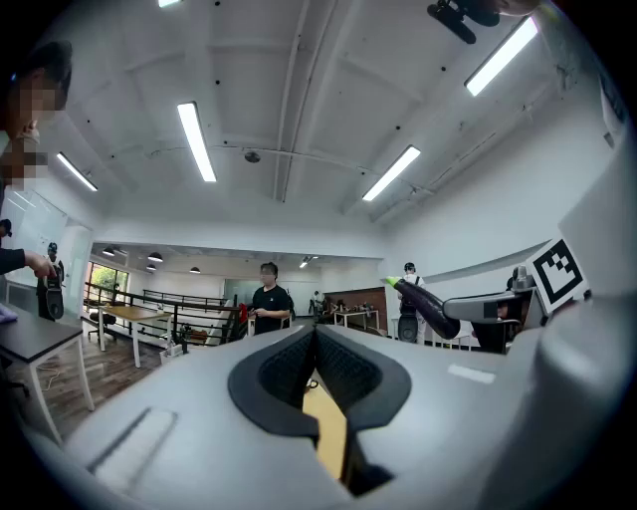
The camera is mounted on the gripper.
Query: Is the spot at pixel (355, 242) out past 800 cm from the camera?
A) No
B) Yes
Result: A
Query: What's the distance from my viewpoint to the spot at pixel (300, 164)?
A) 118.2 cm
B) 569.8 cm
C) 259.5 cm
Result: C
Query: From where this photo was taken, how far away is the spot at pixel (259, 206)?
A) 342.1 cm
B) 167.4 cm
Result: A
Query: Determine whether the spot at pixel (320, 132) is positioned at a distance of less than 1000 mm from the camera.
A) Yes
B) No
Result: B
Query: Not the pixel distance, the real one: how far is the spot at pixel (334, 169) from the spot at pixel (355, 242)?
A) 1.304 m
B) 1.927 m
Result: B
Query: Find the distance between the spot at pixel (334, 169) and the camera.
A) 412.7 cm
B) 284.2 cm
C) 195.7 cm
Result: B
